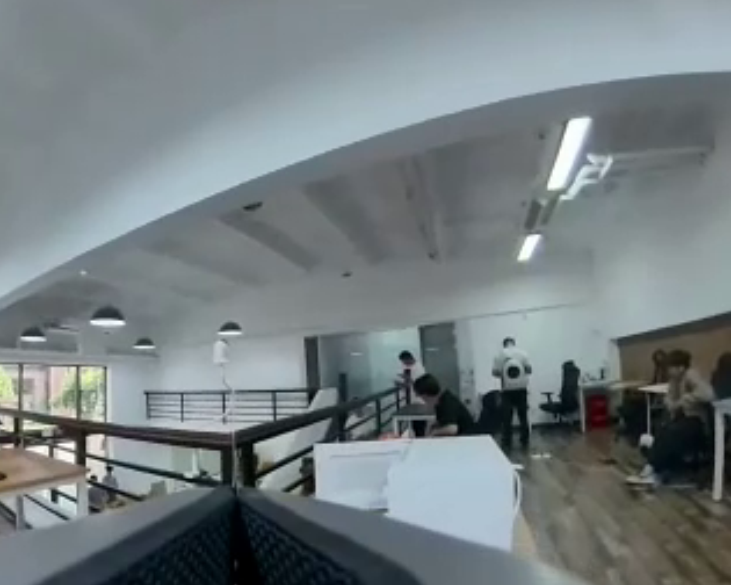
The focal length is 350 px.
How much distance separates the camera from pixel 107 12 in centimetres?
161.8

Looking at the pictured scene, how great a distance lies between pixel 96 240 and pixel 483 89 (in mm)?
2326

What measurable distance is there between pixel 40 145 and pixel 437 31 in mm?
3718

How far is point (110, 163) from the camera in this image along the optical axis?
2.025 meters

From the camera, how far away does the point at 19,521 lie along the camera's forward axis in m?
1.379

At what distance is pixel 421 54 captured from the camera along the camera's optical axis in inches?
56.09

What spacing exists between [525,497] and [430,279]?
483.9 centimetres

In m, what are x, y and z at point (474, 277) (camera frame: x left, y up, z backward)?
(-2.170, 0.307, -7.270)

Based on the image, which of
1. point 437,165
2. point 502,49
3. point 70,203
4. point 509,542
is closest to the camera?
point 509,542

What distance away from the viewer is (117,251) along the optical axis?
76.90 inches

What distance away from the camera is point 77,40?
170.2 cm

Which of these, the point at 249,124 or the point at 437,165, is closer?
the point at 249,124

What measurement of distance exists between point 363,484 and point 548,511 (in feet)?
8.474

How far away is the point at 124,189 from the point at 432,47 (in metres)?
1.937

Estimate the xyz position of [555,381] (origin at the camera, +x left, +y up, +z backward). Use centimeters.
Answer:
(-352.8, -152.5, -636.3)

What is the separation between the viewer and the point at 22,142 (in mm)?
2306

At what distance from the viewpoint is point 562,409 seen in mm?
5776

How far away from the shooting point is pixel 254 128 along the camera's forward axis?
1.615 metres

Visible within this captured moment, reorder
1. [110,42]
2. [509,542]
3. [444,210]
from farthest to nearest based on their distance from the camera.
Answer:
[444,210] → [110,42] → [509,542]

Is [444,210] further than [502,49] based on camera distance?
Yes

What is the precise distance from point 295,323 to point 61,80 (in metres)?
6.404

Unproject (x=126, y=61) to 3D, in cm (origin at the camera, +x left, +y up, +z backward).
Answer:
(168.8, 188.9, -205.0)

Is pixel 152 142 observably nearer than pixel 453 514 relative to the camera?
No
